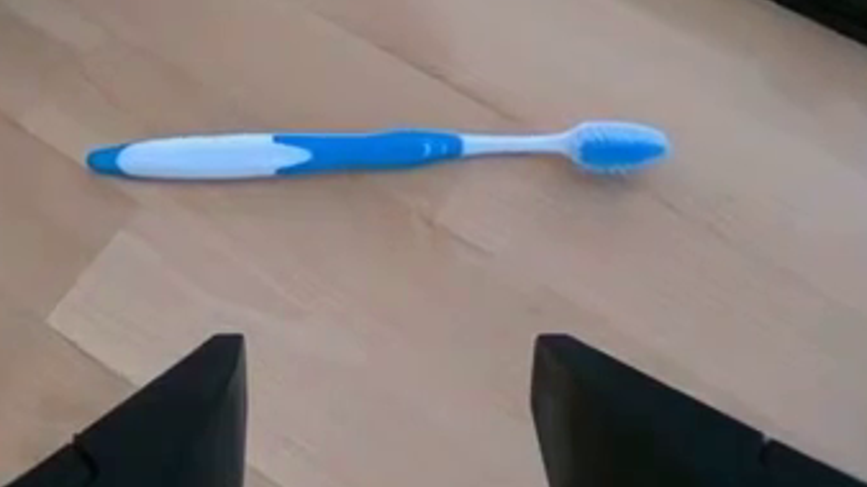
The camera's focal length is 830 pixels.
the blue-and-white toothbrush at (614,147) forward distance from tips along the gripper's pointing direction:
15.3cm
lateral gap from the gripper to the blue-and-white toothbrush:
7.9cm to the right
